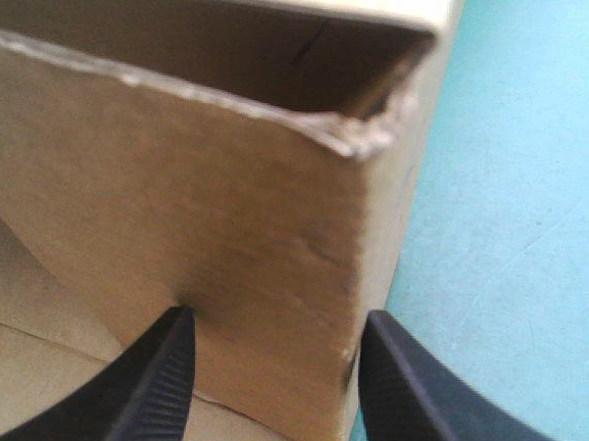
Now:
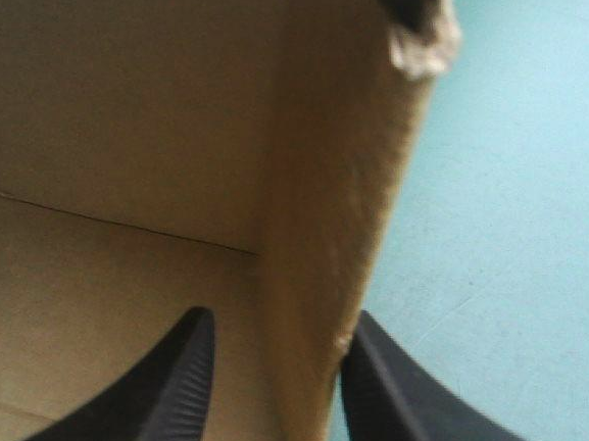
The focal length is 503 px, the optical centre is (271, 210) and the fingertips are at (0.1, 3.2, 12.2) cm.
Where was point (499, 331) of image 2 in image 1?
[572, 269]
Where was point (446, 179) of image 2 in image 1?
[506, 119]
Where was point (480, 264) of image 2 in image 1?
[547, 203]
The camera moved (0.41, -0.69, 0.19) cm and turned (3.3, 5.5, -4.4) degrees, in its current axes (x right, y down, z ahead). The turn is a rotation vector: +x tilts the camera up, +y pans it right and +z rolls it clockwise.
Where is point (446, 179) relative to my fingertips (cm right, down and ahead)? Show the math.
In image 1: (506, 119)
Lens distortion: small, but the parallax is too slight for a reliable depth
Estimated depth: about 30.0 cm
Right of the camera = (x - centre x) * depth / focal length = (446 - 271) * 30.0 / 503 = 10.4 cm
Down from the camera = (y - centre y) * depth / focal length = (179 - 210) * 30.0 / 503 = -1.8 cm
From the fingertips = (right, down, depth) - fingertips = (10.4, -1.8, 30.0) - (0.1, 3.2, 12.2) = (10.3, -5.0, 17.8) cm
Would closing now pinch that exact spot? no
